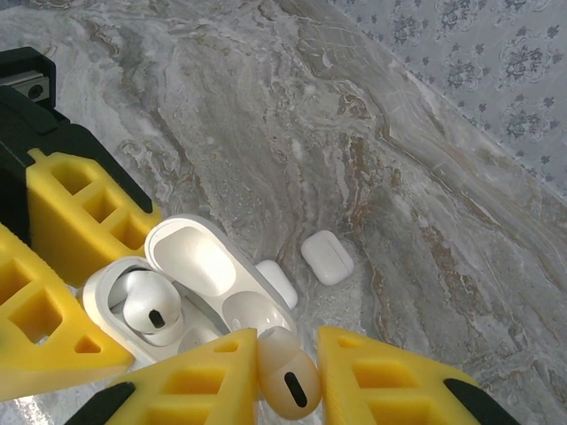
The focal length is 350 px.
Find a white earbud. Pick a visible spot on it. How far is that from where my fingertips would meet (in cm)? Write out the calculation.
Where the fingertips would meet: pixel (288, 343), depth ≈ 9.3 cm
White earbud: pixel (151, 297), depth ≈ 9.2 cm
Forward = object depth - fingertip depth = 9.2 - 9.3 = -0.1 cm
Right of the fingertips ≈ -3.7 cm
Down from the fingertips ≈ -1.3 cm
Straight-line distance = √(forward² + right² + down²) = √((-0.1)² + (-3.7)² + (-1.3)²) = 3.9 cm
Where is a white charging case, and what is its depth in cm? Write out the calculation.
Position in the image: (227, 297)
Opposite edges: (132, 352), (248, 261)
Apparent size = √((248 - 132)² + (352 - 261)²) = 147 px
True size ≈ 4.1 cm
Distance = focal length · true size / apparent size = 350 · 4.1 / 147 = 9.8 cm
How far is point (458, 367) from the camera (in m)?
0.369
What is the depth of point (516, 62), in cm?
45.5
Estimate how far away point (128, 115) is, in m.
0.450
